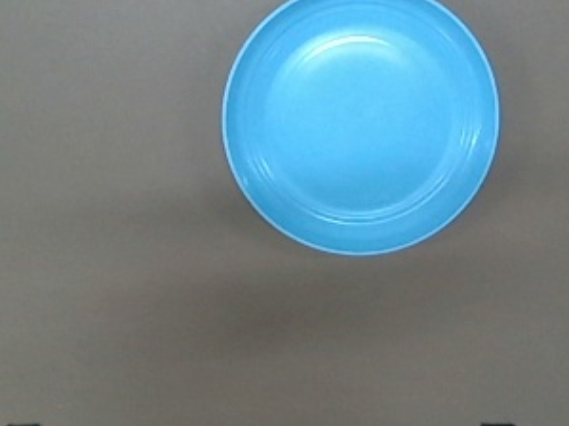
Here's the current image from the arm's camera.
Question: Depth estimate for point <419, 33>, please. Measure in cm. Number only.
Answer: 51.9

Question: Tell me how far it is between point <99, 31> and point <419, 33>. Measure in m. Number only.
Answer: 0.232

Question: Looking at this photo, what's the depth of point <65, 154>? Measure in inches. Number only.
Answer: 22.0

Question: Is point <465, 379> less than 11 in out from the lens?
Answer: no

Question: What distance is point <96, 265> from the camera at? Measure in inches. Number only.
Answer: 22.7

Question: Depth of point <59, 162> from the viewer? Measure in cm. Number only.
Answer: 56.0

